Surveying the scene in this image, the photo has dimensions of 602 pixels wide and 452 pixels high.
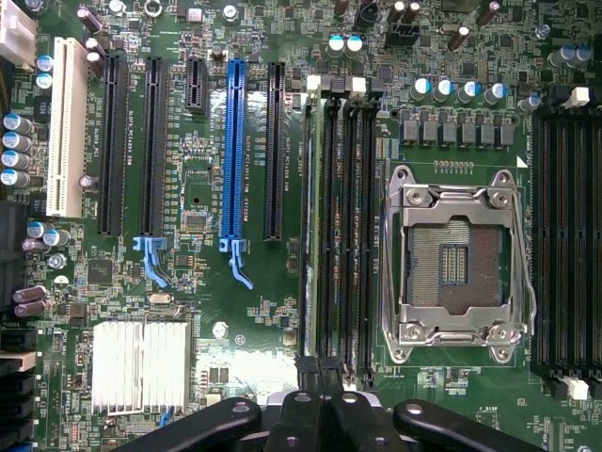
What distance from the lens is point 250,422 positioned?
9.1cm

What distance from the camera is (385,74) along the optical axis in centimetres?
19.9

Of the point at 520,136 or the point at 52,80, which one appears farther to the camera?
the point at 520,136

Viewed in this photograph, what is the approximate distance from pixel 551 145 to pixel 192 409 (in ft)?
0.776

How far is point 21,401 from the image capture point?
0.179 metres

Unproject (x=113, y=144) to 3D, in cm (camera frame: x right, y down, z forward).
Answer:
(-9.4, -4.3, 18.5)

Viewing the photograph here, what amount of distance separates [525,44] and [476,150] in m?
0.066

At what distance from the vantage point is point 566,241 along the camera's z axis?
0.198 m

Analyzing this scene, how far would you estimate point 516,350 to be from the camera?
0.648 ft

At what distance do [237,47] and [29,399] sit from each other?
207 millimetres

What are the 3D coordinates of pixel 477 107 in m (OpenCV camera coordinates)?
(0.097, -0.067, 0.201)

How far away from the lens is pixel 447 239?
195 millimetres

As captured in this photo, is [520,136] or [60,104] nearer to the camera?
[60,104]

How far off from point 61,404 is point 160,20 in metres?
0.205

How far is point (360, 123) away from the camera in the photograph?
0.196 metres

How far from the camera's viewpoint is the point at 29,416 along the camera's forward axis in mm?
183

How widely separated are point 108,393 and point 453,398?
0.576ft

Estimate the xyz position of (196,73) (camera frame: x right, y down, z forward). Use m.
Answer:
(-0.053, -0.079, 0.186)

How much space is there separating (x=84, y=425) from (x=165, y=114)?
16.4cm

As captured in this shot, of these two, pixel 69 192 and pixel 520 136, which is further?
pixel 520 136

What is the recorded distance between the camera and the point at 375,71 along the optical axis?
0.199 metres
